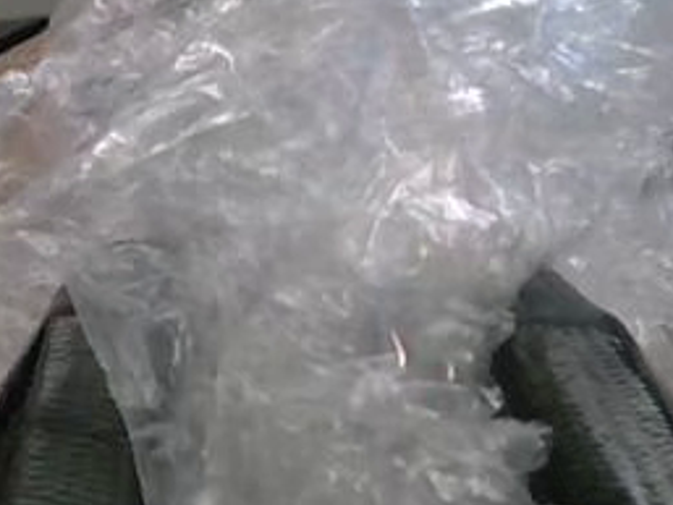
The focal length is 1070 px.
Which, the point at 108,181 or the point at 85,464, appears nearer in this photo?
the point at 85,464

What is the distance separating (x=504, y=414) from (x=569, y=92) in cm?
4.0

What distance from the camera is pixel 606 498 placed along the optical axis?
0.208 feet

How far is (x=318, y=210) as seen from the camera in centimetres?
8.0

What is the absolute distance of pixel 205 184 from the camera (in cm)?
8.5

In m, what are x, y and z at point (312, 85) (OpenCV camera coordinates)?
(-0.002, -0.015, 0.094)

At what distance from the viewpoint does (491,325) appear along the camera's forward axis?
0.247 ft

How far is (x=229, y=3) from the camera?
107 millimetres

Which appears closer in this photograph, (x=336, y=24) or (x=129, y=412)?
(x=129, y=412)

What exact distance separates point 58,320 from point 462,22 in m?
0.051

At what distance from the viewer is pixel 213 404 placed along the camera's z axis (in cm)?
6.9

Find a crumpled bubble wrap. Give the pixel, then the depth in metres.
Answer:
(428, 255), 0.078 metres

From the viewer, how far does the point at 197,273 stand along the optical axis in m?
0.076

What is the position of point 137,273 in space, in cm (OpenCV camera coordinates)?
(-1.5, 0.1, 7.7)

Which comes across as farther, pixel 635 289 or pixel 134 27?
pixel 134 27

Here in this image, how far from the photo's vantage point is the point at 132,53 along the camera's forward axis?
110 millimetres

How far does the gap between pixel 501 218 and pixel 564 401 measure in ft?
0.065
